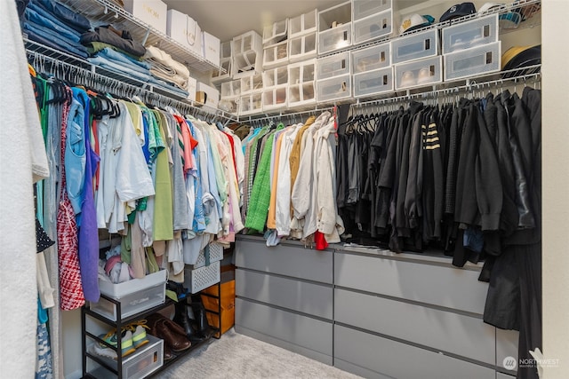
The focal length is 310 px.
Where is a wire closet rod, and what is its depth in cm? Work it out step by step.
Location: (119, 87)
Endpoints: (28, 55), (236, 121)
Apparent size = sqrt((236 - 28)^2 + (121 - 55)^2) = 218 px
True size: about 122.6 cm
Distance from the camera = focal length * true size / apparent size = 310 * 122.6 / 218 = 174.3 cm
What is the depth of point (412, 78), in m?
1.913
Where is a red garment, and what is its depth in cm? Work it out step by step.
Location: (68, 240)
Endpoints: (68, 89), (71, 309)
Apparent size = sqrt((71 - 68)^2 + (309 - 89)^2) = 220 px
True size: about 98.2 cm
Distance from the camera = focal length * true size / apparent size = 310 * 98.2 / 220 = 138.4 cm
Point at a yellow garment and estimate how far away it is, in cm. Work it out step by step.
Location: (163, 191)
Endpoints: (159, 112), (164, 240)
Apparent size = sqrt((164 - 159)^2 + (240 - 112)^2) = 128 px
True size: about 68.7 cm
Distance from the camera = focal length * true size / apparent size = 310 * 68.7 / 128 = 166.4 cm
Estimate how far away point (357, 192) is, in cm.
190.6
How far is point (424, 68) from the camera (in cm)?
186.9
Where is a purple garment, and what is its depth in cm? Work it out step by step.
Location: (89, 214)
Endpoints: (82, 90), (92, 301)
Apparent size = sqrt((92 - 82)^2 + (301 - 90)^2) = 211 px
True size: about 97.8 cm
Distance from the camera = focal length * true size / apparent size = 310 * 97.8 / 211 = 143.7 cm
